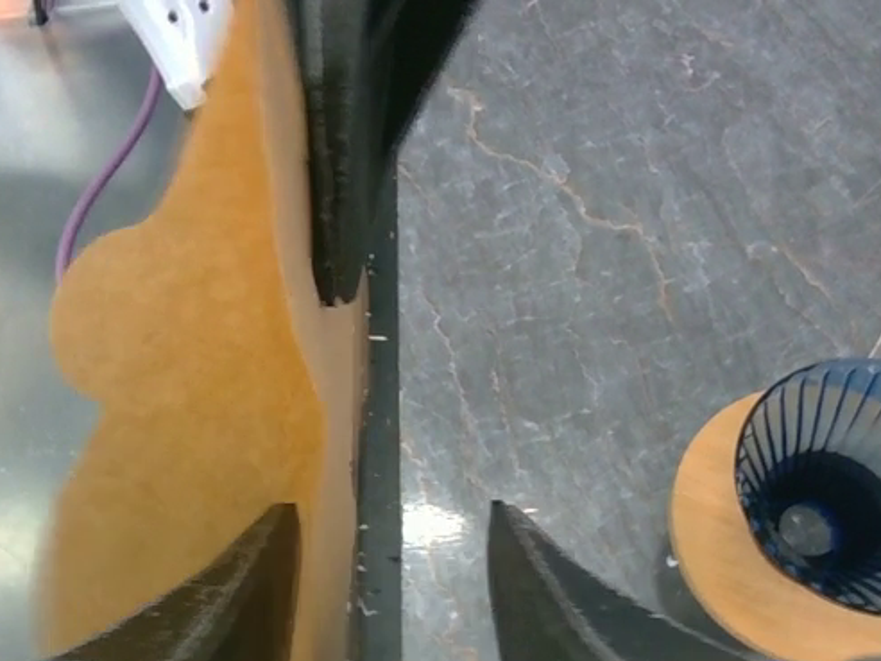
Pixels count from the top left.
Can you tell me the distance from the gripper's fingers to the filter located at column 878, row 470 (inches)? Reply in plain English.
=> 10.0 inches from the fingertips.
